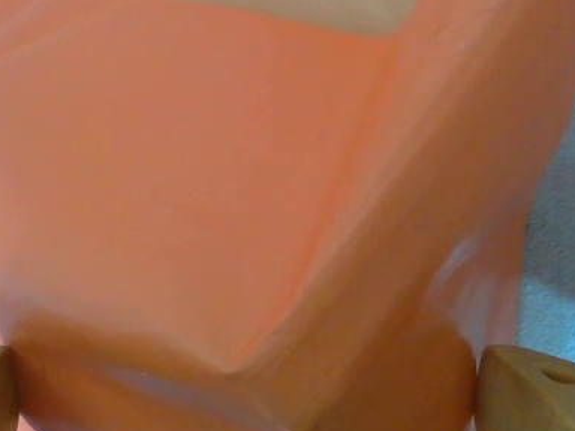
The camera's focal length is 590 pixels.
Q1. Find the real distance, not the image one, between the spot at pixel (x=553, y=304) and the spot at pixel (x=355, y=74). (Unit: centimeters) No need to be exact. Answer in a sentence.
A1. The spot at pixel (x=553, y=304) and the spot at pixel (x=355, y=74) are 6 centimeters apart.

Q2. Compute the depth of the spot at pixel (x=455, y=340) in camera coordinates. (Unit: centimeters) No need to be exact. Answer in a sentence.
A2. The spot at pixel (x=455, y=340) is at a depth of 9 centimeters.

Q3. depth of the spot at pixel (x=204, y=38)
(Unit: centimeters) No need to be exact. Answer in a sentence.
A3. By my estimate, the spot at pixel (x=204, y=38) is 11 centimeters from the camera.

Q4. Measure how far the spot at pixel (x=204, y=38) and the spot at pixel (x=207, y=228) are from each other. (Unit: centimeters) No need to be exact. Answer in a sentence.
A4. The vector from the spot at pixel (x=204, y=38) to the spot at pixel (x=207, y=228) has a length of 4 centimeters.

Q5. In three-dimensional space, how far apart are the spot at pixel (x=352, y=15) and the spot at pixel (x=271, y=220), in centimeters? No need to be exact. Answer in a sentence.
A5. The spot at pixel (x=352, y=15) and the spot at pixel (x=271, y=220) sit about 6 centimeters from each other.

